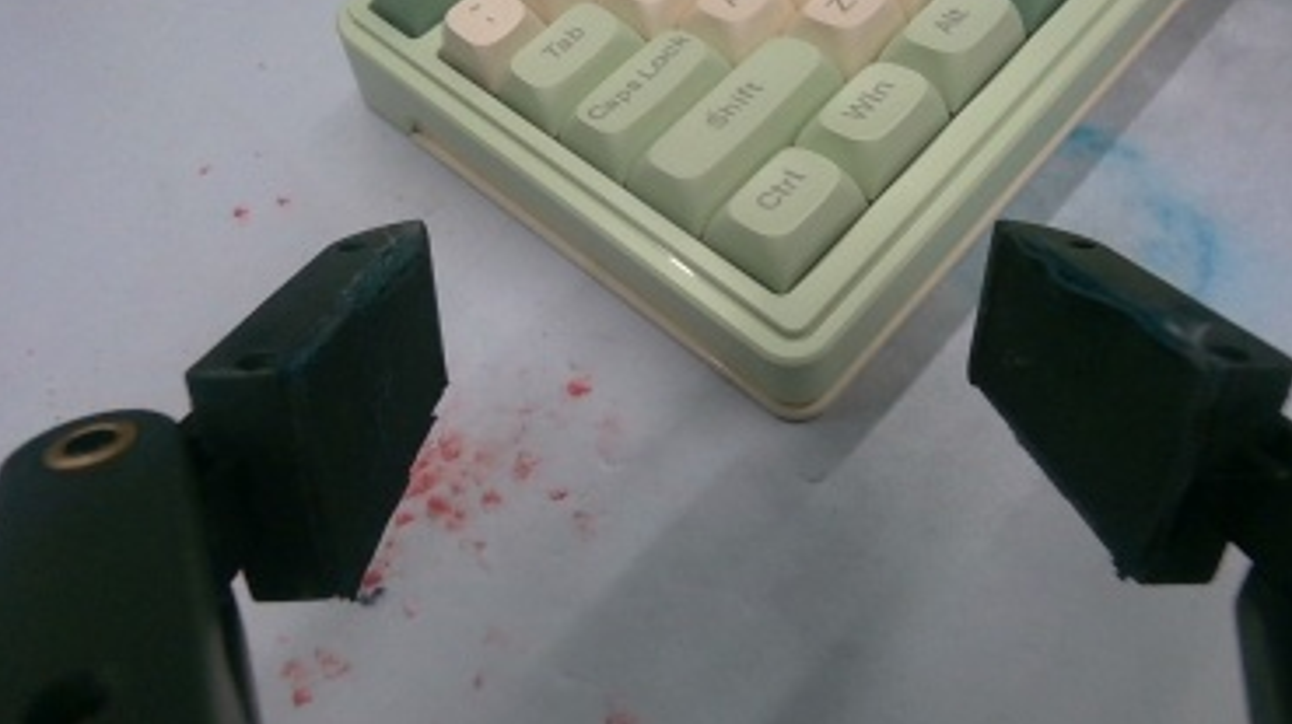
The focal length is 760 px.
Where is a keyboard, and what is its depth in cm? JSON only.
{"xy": [754, 89], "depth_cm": 13.5}
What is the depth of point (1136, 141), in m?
0.147
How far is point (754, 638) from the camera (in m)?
0.118
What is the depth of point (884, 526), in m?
0.123
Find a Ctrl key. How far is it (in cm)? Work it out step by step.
Location: (796, 208)
Edge pixels: (740, 264), (836, 167)
Apparent span = √((836 - 740)² + (264 - 167)²) = 136 px
Actual span ≈ 2.2 cm
Distance from the camera = focal length · actual span / apparent span = 760 · 2.2 / 136 = 12.3 cm
